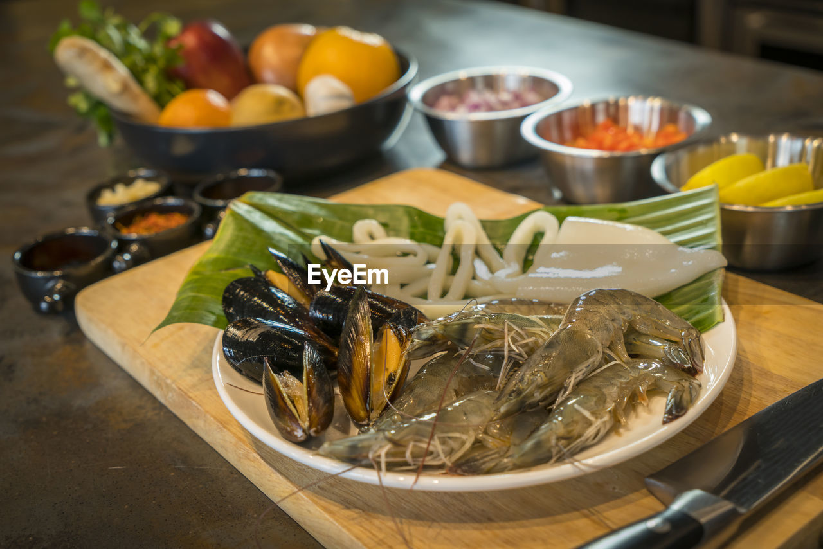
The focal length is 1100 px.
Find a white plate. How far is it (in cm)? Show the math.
Position in the image: (586, 461)
Edge pixels: (257, 437), (714, 400)
Size in pixels = √((714 − 257)² + (437 − 400)²) = 458 px
Physical size ≈ 21.6 cm
Distance from the camera = focal length × physical size ÷ size in pixels = 1100 × 21.6 ÷ 458 = 51.9 cm
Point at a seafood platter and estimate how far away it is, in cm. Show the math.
Position in the image: (464, 337)
Edge pixels: (159, 324), (732, 337)
Size in pixels = √((732 − 159)² + (337 − 324)²) = 573 px
Physical size ≈ 29.4 cm
Distance from the camera = focal length × physical size ÷ size in pixels = 1100 × 29.4 ÷ 573 = 56.4 cm
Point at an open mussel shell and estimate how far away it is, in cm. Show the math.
Position in the image: (372, 360)
Edge pixels: (364, 424), (365, 290)
Size in pixels = √((365 − 364)² + (424 − 290)²) = 134 px
Physical size ≈ 6.6 cm
Distance from the camera = focal length × physical size ÷ size in pixels = 1100 × 6.6 ÷ 134 = 54.2 cm
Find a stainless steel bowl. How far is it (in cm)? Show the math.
Position in the image: (605, 164)
Edge pixels: (541, 158), (710, 123)
Size in pixels = √((710 − 541)² + (158 − 123)²) = 173 px
Physical size ≈ 12.5 cm
Distance from the camera = focal length × physical size ÷ size in pixels = 1100 × 12.5 ÷ 173 = 79.5 cm
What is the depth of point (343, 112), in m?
0.86
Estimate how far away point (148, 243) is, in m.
0.79
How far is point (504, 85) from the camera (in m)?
0.97
